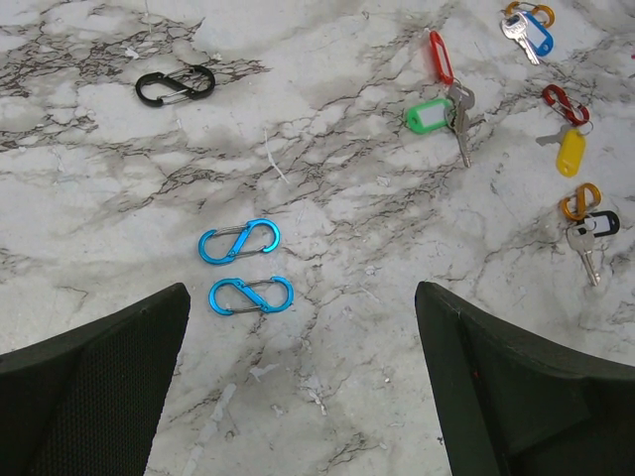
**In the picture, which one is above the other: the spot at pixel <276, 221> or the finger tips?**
In the picture, the spot at pixel <276, 221> is above the finger tips.

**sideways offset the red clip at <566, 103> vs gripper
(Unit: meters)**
With respect to the gripper tips, the lateral displacement of the red clip at <566, 103> is 0.237 meters right.

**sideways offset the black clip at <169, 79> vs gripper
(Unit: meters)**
With respect to the gripper tips, the lateral displacement of the black clip at <169, 79> is 0.091 meters left.

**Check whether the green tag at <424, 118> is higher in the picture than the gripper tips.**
Yes.

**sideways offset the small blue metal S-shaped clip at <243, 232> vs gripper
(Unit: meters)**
With respect to the gripper tips, the lateral displacement of the small blue metal S-shaped clip at <243, 232> is 0.041 meters left.

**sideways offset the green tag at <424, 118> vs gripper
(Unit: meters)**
With respect to the gripper tips, the lateral displacement of the green tag at <424, 118> is 0.091 meters right.

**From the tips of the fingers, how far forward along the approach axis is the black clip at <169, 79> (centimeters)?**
The gripper's remaining advance to be level with the black clip at <169, 79> is 16.4 centimeters.

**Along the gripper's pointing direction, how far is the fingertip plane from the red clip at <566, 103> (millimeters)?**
The red clip at <566, 103> lies ahead of the gripper tips, along the gripper axis, by 245 millimeters.

